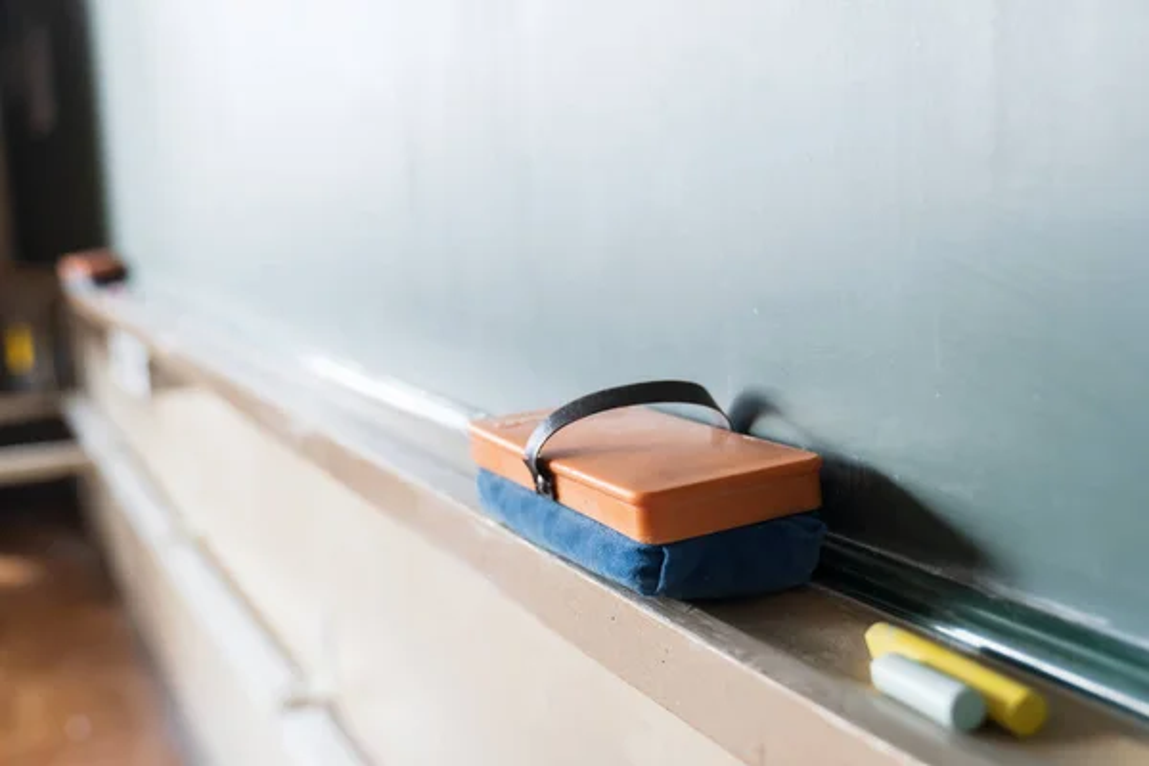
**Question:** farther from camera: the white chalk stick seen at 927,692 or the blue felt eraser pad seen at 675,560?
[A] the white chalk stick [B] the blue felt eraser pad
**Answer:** [B] the blue felt eraser pad

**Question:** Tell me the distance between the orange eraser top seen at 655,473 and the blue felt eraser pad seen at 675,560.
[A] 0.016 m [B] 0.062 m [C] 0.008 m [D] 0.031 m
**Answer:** [D] 0.031 m

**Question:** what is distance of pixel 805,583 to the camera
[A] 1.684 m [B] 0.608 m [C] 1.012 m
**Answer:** [B] 0.608 m

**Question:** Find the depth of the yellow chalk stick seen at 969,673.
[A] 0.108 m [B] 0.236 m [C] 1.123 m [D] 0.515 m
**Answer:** [D] 0.515 m

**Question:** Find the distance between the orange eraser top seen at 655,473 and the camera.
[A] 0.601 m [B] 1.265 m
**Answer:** [A] 0.601 m

